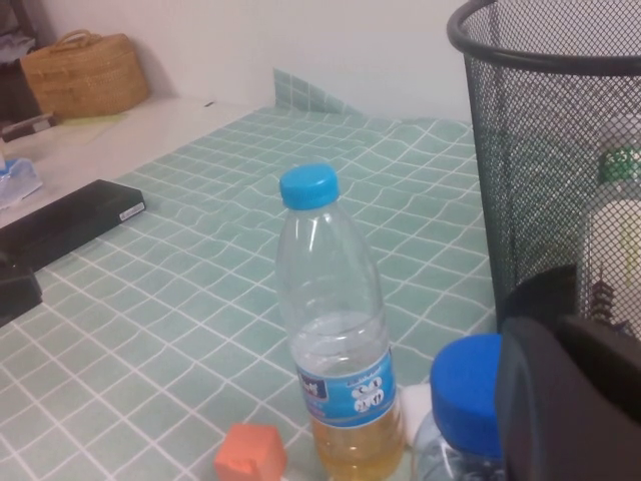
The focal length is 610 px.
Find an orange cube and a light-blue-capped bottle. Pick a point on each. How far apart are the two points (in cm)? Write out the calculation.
Orange cube: pixel (251, 454), depth ≈ 43.0 cm
Light-blue-capped bottle: pixel (338, 332), depth ≈ 36.3 cm
Offset across the image ≈ 11.1 cm
Depth offset = 43.0 − 36.3 = 6.7 cm
Straight-line distance = √(offset across the image² + depth offset²) = √(11.1² + 6.7²) = 13.0 cm
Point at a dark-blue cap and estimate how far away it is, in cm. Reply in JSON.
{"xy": [466, 398], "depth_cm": 20.8}
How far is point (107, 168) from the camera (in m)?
1.097
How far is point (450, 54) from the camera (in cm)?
83.8
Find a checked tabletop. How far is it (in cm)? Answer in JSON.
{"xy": [201, 291], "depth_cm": 70.6}
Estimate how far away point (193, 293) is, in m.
0.706
